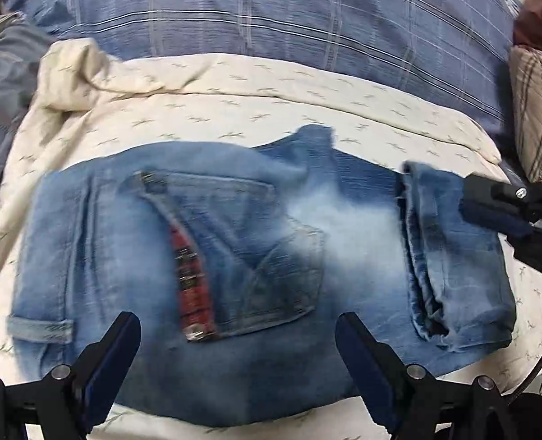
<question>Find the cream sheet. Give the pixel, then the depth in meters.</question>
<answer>x=237, y=102, 0.34 metres</answer>
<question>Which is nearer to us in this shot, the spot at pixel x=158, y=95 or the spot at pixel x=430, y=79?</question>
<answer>the spot at pixel x=158, y=95</answer>
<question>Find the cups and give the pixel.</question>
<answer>not in the image</answer>
